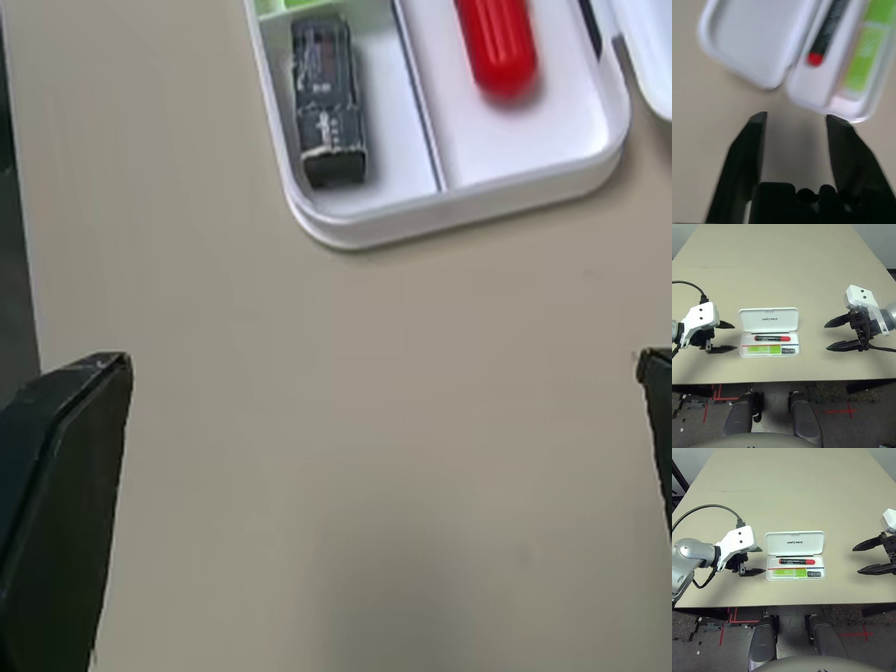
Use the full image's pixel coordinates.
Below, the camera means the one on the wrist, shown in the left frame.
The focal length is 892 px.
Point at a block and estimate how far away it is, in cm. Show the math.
Pixel: (323, 86)
Edge pixels: (316, 14), (337, 185)
Size in the image = sqrt((337 - 316)^2 + (185 - 14)^2) = 172 px
Physical size: about 4.6 cm
Depth = focal length * physical size / size in the image = 892 * 4.6 / 172 = 23.9 cm
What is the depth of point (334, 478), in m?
0.214
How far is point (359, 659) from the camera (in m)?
0.203
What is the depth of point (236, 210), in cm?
23.4
